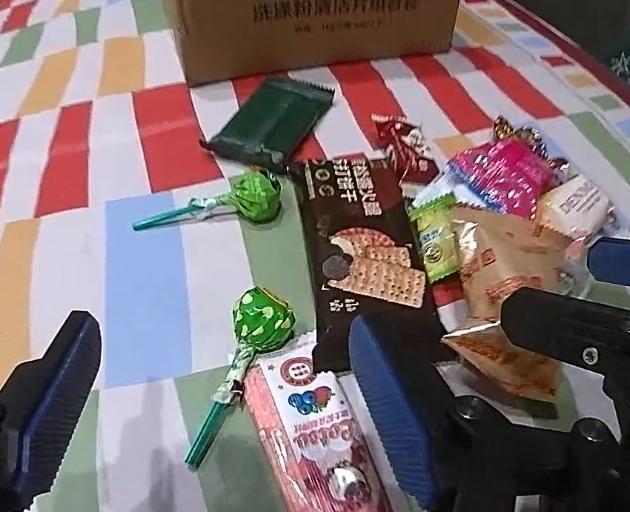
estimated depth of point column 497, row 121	28.2 cm
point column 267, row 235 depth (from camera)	22.6 cm
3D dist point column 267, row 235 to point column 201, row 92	14.1 cm
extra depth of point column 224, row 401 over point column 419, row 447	8.5 cm
